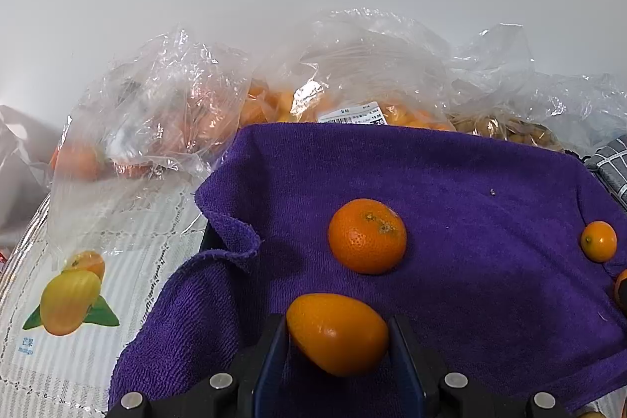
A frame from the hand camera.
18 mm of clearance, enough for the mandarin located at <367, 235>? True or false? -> False.
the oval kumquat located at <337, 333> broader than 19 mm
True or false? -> True.
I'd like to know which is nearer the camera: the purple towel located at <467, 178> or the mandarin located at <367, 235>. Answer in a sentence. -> Of the two, the purple towel located at <467, 178> and the mandarin located at <367, 235>, the one nearest the camera is the mandarin.
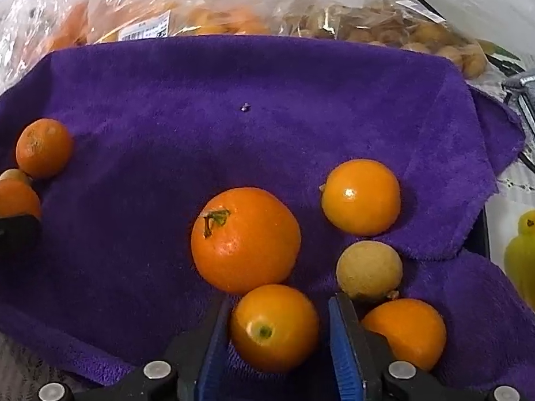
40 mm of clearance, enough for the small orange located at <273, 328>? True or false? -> True.
